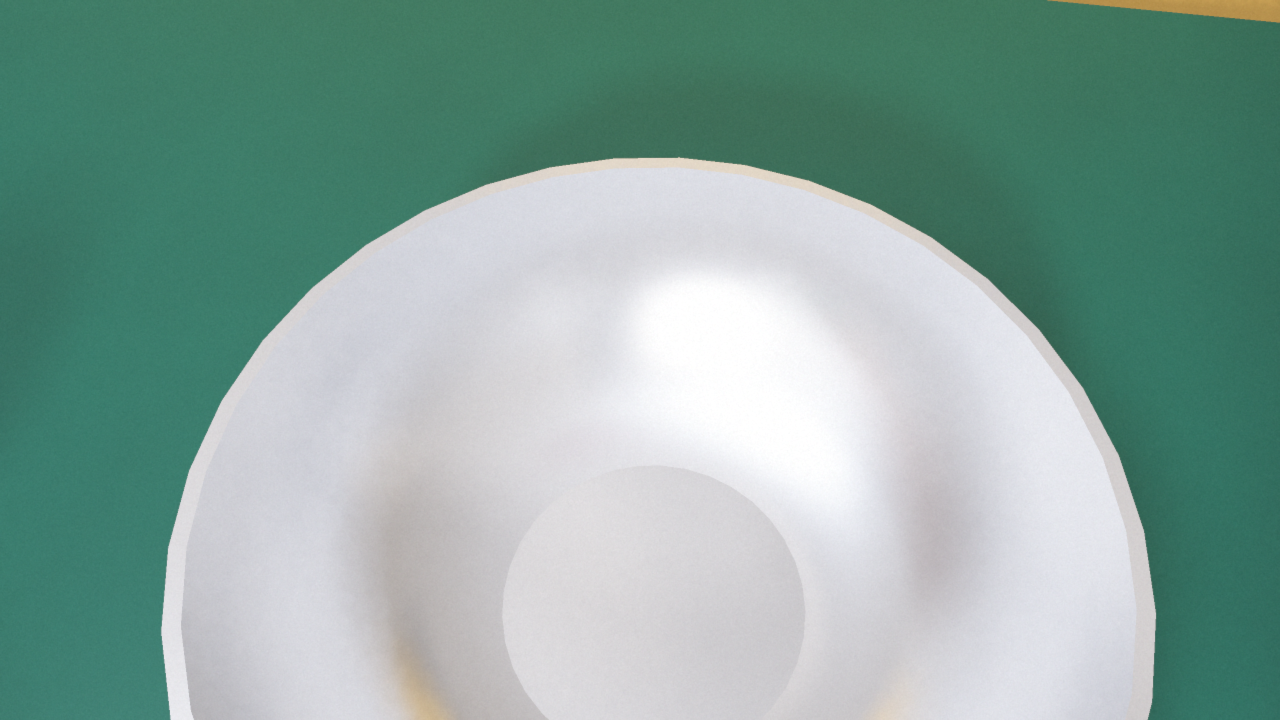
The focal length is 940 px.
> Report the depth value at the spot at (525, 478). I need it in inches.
8.7 inches
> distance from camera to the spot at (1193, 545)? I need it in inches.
8.6 inches
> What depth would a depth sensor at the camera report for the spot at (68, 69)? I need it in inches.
12.1 inches
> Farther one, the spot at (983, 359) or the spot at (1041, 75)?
the spot at (1041, 75)
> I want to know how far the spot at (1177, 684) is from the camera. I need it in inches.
7.9 inches
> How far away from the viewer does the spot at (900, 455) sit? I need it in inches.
8.2 inches
